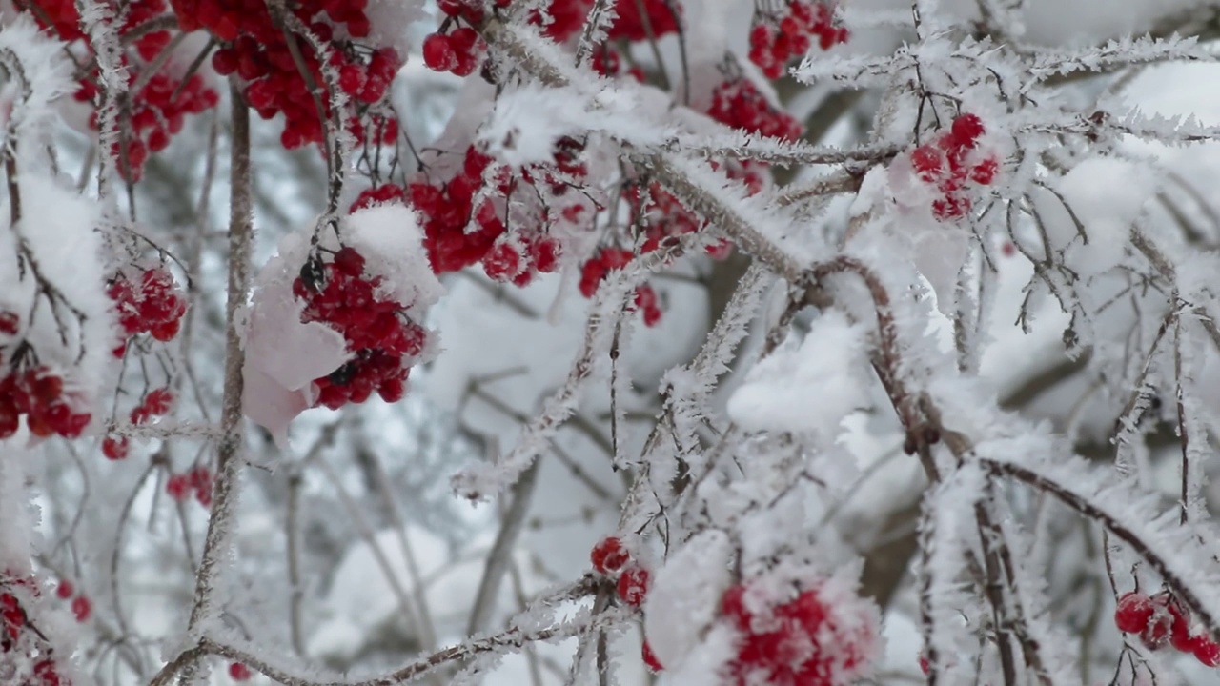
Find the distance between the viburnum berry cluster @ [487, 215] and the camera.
17.8 in from the camera.
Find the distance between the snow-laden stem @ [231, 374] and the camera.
17.3 in from the camera.
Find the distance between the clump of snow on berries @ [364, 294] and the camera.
15.9 in from the camera.
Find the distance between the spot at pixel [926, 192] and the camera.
14.8 in from the camera.
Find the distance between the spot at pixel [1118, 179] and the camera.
17.6 in from the camera.
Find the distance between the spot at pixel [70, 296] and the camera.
12.0 in from the camera.
